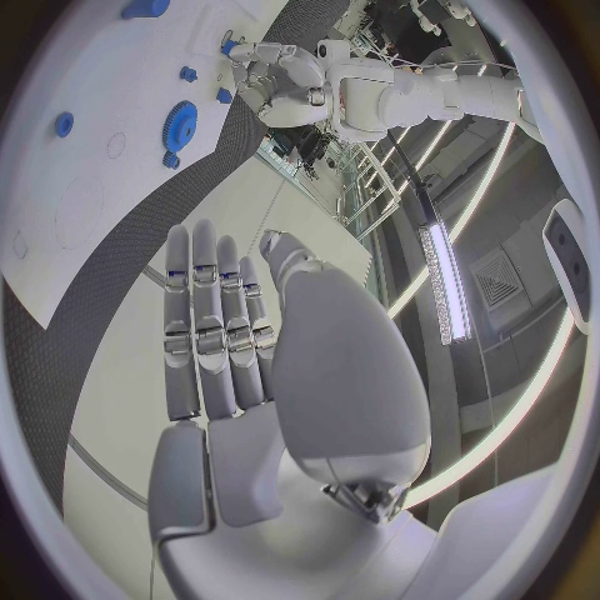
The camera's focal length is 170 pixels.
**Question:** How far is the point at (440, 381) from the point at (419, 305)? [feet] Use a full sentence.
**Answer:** A straight line from the point at (440, 381) to the point at (419, 305) would be 2.9 ft long.

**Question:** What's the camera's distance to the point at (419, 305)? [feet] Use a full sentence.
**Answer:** The range from the camera to the point at (419, 305) is 6.5 ft.

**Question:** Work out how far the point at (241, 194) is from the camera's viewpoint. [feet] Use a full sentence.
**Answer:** The picture puts the point at (241, 194) at a depth of 3.7 ft.

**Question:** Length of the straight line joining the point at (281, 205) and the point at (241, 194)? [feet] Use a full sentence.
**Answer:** As the crow flies, the point at (281, 205) to the point at (241, 194) is 1.1 ft.

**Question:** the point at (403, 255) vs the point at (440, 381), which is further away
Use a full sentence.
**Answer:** Comparing how far the point at (403, 255) and the point at (440, 381) are from the camera, the farther is the point at (403, 255).

